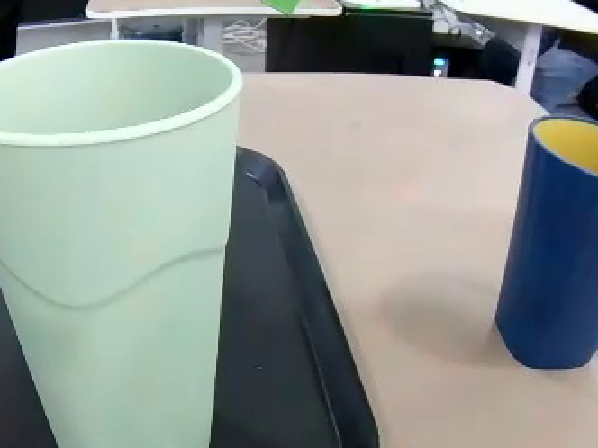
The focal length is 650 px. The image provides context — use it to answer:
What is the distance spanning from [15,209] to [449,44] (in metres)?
2.669

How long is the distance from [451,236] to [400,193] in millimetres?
63

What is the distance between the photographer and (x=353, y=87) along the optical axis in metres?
0.686

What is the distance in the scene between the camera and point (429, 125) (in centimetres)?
60.7

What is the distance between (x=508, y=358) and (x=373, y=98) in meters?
0.384

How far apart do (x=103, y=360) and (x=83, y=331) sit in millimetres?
13

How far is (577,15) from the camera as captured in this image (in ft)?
5.836

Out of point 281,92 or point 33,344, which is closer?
point 33,344

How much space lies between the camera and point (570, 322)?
0.309m

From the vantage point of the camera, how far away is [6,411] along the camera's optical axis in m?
0.270

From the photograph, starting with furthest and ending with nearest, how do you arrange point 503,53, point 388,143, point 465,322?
1. point 503,53
2. point 388,143
3. point 465,322

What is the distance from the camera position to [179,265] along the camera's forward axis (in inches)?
7.28

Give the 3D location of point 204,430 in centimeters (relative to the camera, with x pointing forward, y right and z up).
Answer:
(24.6, -3.6, -8.1)

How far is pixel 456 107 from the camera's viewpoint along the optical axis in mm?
657

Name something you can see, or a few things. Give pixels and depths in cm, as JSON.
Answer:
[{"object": "mug", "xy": [588, 245], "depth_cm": 28.1}, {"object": "tumbler", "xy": [105, 256], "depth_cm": 17.0}]

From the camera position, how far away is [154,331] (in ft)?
0.633

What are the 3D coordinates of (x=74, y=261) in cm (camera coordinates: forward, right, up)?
(16.9, -6.0, -1.0)

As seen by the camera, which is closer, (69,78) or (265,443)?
(69,78)
